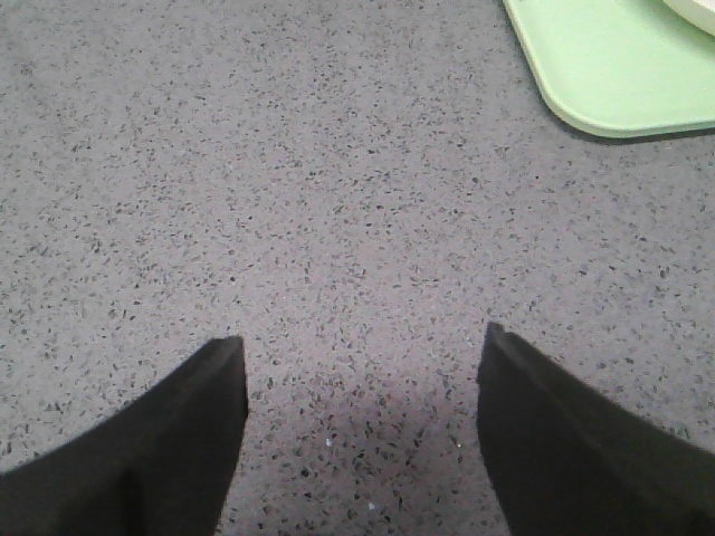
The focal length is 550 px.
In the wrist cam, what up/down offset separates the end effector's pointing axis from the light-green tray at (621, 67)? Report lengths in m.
0.057 up

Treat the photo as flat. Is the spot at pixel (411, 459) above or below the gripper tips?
below

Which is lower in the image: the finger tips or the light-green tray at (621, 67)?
the finger tips

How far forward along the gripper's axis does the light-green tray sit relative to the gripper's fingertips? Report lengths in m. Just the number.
0.216

